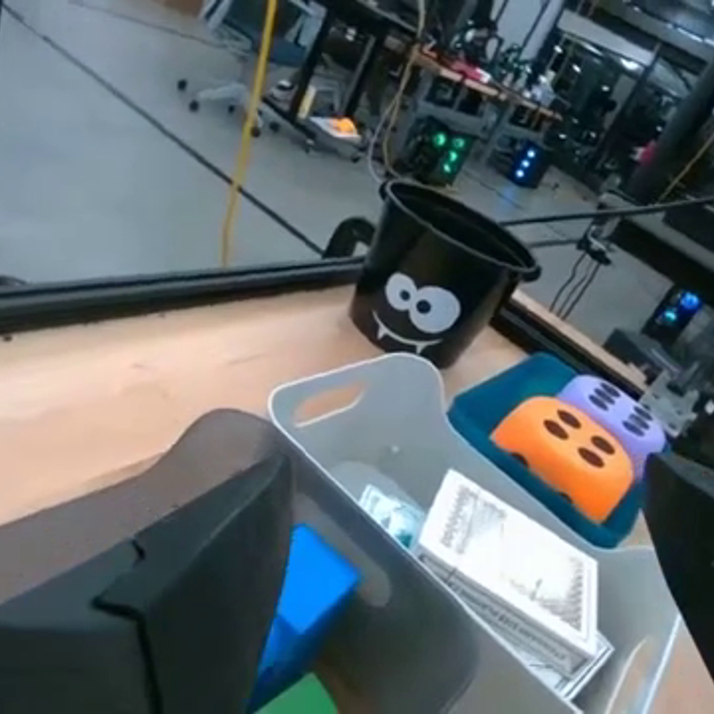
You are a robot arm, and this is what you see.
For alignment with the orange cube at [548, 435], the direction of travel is right.
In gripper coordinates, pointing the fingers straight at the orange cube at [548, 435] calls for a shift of 72 millimeters to the right and 110 millimeters down.
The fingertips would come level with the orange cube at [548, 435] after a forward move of 241 millimeters.
